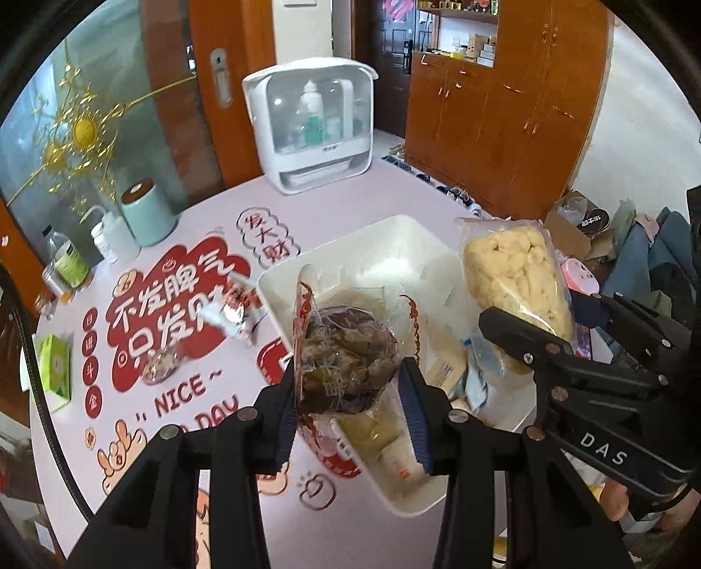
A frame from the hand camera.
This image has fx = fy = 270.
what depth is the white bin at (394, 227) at Roughly 15.6 inches
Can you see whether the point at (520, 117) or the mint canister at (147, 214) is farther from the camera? The point at (520, 117)
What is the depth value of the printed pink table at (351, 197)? Roughly 22.4 inches
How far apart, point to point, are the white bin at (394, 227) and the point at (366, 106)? Roughly 13.1 inches
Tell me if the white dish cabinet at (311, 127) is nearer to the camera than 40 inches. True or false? True
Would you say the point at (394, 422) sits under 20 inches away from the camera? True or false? True
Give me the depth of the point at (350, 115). Roughly 19.2 inches
